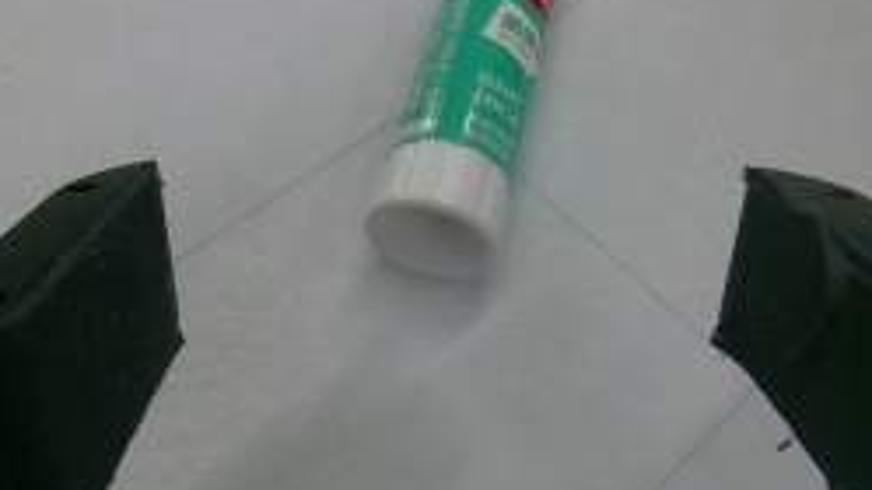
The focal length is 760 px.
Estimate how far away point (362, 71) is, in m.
0.170
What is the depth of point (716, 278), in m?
0.146
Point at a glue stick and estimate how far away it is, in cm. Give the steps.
Location: (439, 215)
Opposite edges: (424, 59), (530, 94)
Span in the image = √((530 − 424)² + (94 − 59)²) = 112 px
Real span ≈ 2.2 cm
Distance = focal length × real span / span in the image = 760 × 2.2 / 112 = 14.9 cm
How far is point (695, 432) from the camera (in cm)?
13.0
